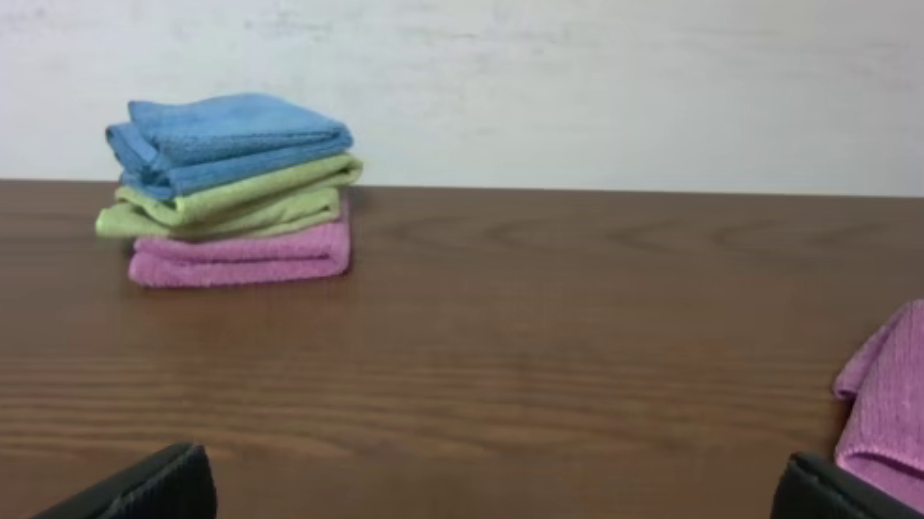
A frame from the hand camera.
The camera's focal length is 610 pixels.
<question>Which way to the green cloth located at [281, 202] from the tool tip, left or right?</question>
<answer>I'd say left.</answer>
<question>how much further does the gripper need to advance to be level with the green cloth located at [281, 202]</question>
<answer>Approximately 37.2 cm.</answer>
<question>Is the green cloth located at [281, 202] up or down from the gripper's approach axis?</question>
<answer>It's down.</answer>
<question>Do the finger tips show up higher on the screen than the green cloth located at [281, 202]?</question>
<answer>No.</answer>
